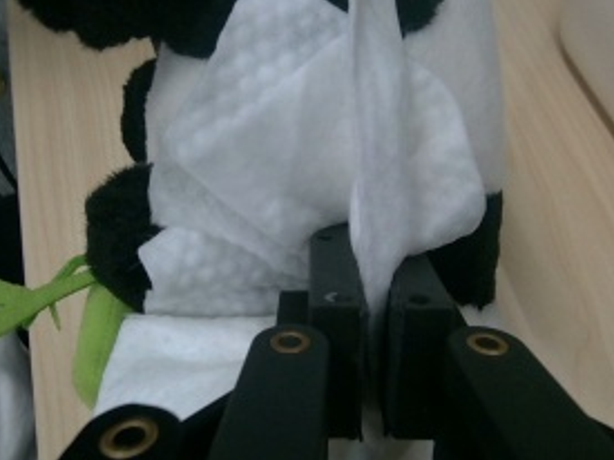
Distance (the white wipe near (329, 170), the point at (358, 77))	2 cm
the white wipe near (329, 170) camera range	10 cm
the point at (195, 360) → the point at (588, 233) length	21 cm
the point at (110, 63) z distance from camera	30 cm
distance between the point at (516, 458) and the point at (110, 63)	31 cm
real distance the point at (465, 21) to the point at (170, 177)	8 cm
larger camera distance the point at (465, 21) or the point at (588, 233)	The point at (588, 233)
